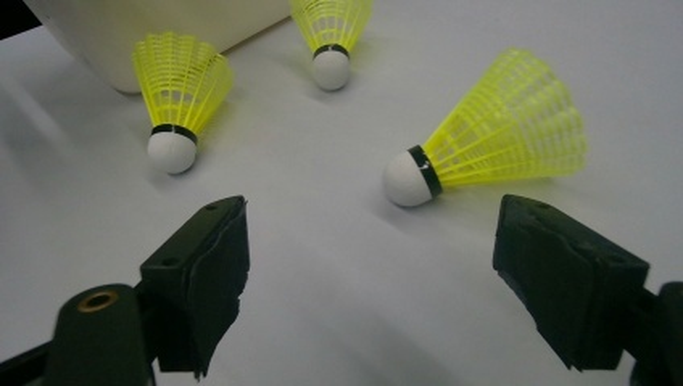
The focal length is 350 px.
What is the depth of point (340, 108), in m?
0.238
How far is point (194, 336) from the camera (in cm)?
6.6
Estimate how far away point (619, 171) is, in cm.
17.3
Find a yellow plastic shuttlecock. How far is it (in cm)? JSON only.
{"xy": [184, 73], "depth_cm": 21.2}
